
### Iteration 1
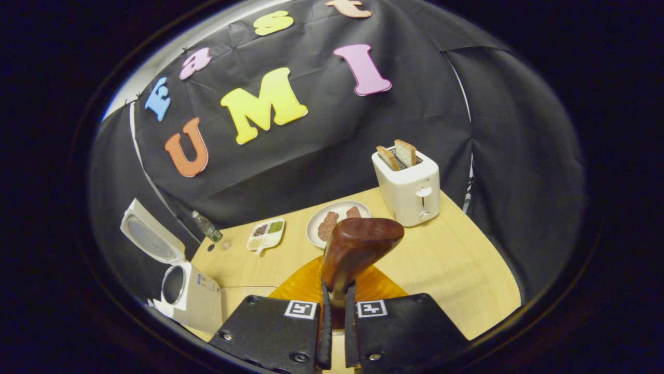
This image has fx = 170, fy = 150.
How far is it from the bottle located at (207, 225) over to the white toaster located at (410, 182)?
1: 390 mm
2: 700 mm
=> 2
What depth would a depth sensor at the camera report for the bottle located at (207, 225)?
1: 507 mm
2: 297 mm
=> 1

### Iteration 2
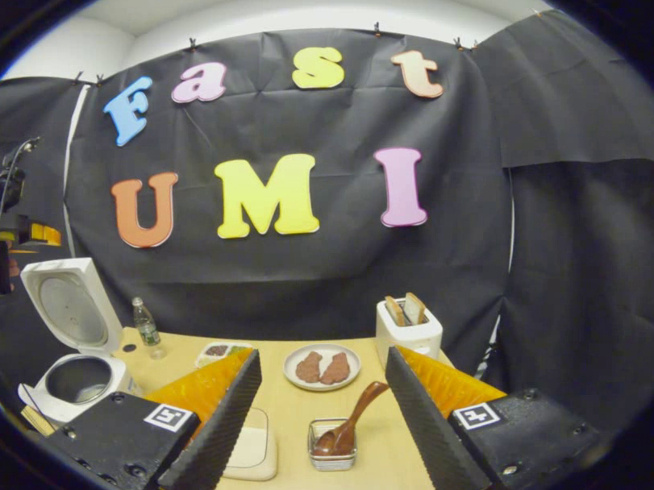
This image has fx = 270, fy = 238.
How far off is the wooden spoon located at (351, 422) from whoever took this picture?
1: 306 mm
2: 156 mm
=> 1
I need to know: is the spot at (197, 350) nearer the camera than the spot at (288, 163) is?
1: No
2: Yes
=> 2
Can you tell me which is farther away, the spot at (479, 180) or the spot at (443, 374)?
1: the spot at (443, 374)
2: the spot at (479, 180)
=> 2
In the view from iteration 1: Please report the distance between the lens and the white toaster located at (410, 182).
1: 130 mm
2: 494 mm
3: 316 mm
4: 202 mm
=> 3
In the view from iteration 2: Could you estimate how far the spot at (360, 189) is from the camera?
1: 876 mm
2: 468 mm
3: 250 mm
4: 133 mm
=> 1
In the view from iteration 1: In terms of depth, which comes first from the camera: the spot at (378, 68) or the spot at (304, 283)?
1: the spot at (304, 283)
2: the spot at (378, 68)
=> 1
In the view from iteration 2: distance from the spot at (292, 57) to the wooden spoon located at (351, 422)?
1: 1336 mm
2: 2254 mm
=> 1
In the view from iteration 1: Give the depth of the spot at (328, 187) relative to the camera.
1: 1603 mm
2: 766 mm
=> 2
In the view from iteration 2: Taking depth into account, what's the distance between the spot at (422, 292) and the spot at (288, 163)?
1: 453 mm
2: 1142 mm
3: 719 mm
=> 3
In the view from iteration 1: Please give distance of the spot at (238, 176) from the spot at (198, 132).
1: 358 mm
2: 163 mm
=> 1
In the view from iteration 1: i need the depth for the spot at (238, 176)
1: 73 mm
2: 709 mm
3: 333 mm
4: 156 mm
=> 2
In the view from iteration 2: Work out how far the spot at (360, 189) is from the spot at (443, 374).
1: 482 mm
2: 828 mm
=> 2
